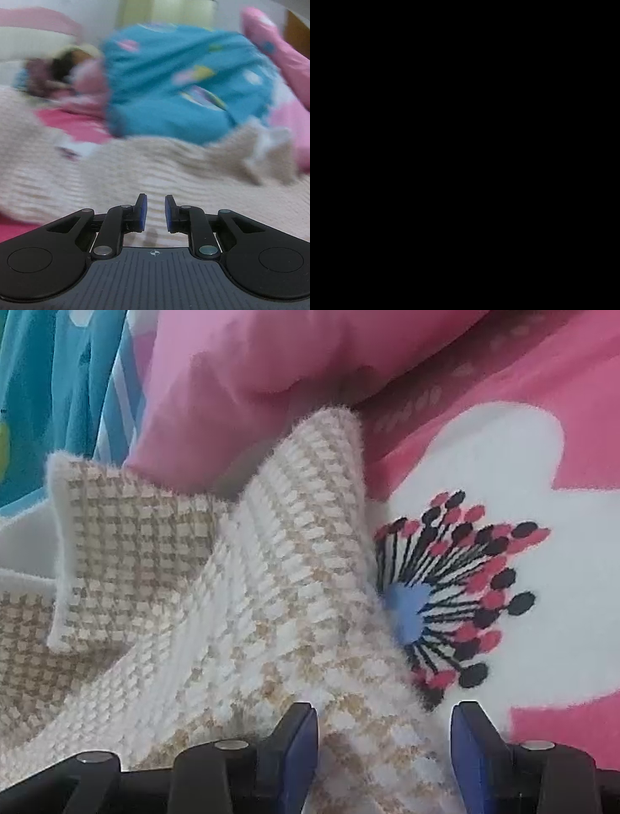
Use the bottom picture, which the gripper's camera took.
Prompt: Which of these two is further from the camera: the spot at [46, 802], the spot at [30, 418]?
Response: The spot at [30, 418].

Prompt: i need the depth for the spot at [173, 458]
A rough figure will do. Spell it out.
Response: Thirty-four centimetres.

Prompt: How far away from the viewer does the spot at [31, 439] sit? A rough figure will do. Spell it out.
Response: Fifty-seven centimetres.

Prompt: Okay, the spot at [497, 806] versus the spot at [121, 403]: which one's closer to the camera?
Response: The spot at [497, 806].

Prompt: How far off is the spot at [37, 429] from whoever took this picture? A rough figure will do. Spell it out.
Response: Fifty-six centimetres.

